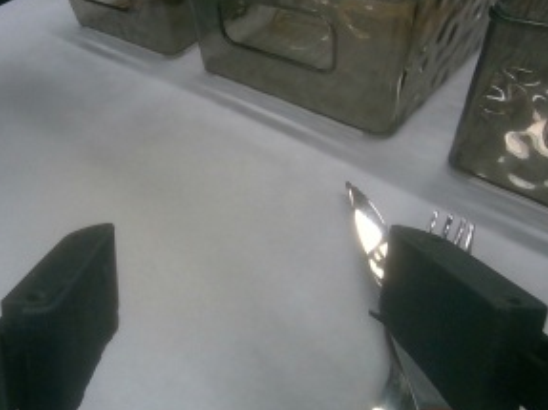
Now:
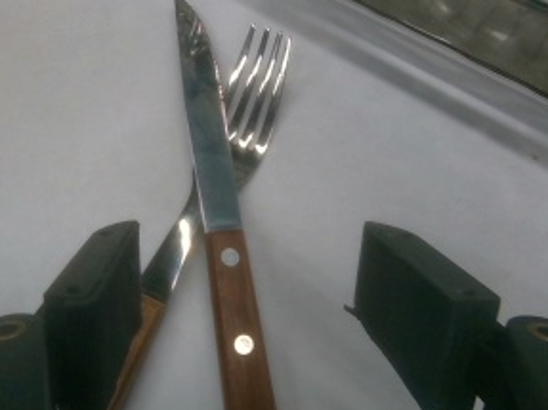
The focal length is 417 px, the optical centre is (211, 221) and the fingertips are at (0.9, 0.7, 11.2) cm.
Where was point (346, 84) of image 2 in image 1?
[530, 268]
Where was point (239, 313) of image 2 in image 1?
out of view
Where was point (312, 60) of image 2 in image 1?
[487, 243]
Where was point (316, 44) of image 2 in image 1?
[486, 229]
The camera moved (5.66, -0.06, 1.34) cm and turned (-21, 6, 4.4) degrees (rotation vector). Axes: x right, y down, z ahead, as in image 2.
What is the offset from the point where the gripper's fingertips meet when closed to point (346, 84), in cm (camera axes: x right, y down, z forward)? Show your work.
Match in image 1: (530, 268)
Lens distortion: small
Corrected for the turn = (530, 268) rotated by (21, -6, -4.4) degrees = (472, 92)
Disparity in x = 472 - 346 = 126 px
Pixels from centre = 472 - 211 = 261 px
Depth = (focal length · move right - pixels from centre · move ahead) / disparity = (417 · 5.66 - 261 · 1.34) / 126 = (2360.22 - 349.74) / 126 = 2010.48 / 126 = 16.0 cm
Right of the camera = (x - centre x) · depth / focal length = (346 - 211) · 16.0 / 417 = 5.2 cm
Down from the camera = (y - centre y) · depth / focal length = (84 - 221) · 16.0 / 417 = -5.3 cm
From the fingertips = (right, down, depth) - fingertips = (5.2, -5.3, 16.0) - (0.9, 0.7, 11.2) = (4.3, -6.0, 4.8) cm
Between the fingers? no
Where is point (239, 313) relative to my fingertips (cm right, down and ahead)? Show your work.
Match in image 1: out of view, so can't triangulate
Depth by eye ≈ 12.6 cm
Right of the camera = (x - centre x) · depth / focal length = (239 - 211) · 12.6 / 417 = 0.8 cm
Down from the camera = (y - centre y) · depth / focal length = (313 - 221) · 12.6 / 417 = 2.8 cm
From the fingertips = (right, down, depth) - fingertips = (0.8, 2.8, 12.6) - (0.9, 0.7, 11.2) = (-0.1, 2.1, 1.4) cm
Between the fingers? no
